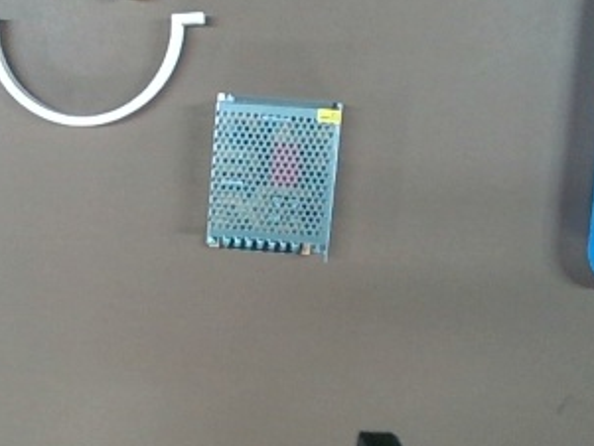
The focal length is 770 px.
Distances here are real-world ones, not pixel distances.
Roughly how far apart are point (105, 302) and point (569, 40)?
0.446 metres

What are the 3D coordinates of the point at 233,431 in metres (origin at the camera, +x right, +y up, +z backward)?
(-0.058, -0.186, -0.693)

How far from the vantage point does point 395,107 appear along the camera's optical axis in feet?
2.138

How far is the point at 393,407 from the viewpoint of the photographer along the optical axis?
2.303 ft

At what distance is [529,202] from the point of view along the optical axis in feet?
2.223

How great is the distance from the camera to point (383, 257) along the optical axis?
2.216 ft

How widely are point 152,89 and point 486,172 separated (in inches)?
11.29

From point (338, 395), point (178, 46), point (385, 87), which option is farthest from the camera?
point (338, 395)

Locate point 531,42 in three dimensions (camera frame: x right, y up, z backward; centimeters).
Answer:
(18.9, 14.8, -65.2)

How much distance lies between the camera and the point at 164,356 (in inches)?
26.57

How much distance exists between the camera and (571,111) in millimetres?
666

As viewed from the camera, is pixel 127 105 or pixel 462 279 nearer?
pixel 127 105

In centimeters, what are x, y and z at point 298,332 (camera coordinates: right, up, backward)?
(0.0, -9.5, -68.1)

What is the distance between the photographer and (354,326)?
685mm

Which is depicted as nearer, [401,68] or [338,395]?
[401,68]

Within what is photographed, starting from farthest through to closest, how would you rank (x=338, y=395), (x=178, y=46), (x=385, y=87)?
(x=338, y=395)
(x=385, y=87)
(x=178, y=46)

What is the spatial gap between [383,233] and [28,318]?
319 mm

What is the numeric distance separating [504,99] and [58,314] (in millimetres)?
422

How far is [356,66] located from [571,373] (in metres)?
0.326

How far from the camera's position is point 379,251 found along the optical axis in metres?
0.674

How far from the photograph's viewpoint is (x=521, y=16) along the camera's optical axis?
2.123 ft

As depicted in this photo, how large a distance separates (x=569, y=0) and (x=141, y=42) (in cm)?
35.0
